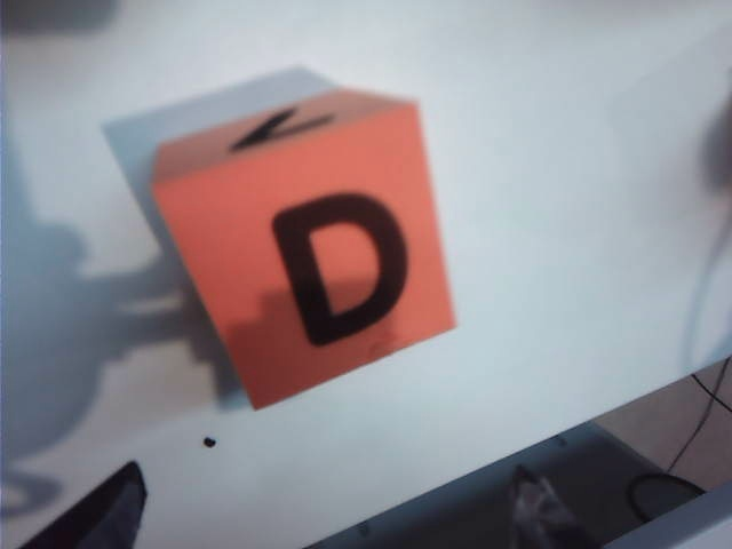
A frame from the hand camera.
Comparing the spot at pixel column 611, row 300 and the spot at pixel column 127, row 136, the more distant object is the spot at pixel column 611, row 300.
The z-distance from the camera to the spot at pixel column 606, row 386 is 23 cm.
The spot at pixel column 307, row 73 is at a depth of 14 cm.
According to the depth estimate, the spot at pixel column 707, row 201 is 21 cm from the camera.
